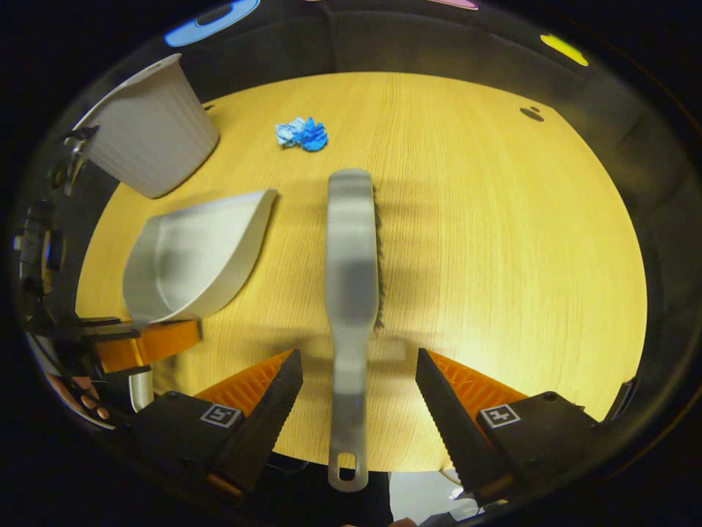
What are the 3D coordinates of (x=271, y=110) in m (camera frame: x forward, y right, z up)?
(0.337, -0.151, 0.330)

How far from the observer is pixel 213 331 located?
196 mm

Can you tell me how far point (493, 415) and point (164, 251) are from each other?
369 millimetres

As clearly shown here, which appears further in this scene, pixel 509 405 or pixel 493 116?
pixel 493 116

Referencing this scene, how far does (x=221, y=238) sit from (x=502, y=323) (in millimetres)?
297

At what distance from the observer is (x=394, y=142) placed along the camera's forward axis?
0.250m

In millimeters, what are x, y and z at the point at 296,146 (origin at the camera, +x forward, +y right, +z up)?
(273, -73, 179)

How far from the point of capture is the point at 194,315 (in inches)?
7.04

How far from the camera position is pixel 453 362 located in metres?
0.118

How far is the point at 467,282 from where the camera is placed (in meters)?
0.182

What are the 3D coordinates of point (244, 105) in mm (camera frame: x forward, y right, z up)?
(367, -238, 404)

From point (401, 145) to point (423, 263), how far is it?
0.171m

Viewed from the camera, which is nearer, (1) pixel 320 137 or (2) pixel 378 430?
(2) pixel 378 430

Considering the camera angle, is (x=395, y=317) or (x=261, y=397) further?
(x=395, y=317)

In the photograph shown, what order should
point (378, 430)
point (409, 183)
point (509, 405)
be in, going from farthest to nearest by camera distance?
point (409, 183) > point (378, 430) > point (509, 405)

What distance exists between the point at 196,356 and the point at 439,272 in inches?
10.20

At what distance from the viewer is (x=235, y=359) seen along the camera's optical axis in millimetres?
184

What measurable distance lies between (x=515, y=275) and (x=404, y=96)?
1.217ft

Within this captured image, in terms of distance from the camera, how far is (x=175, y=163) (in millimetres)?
245

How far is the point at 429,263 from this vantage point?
0.193m

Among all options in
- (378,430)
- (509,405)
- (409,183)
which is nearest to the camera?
(509,405)

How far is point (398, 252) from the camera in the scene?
200mm

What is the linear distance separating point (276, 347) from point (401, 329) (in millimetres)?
107
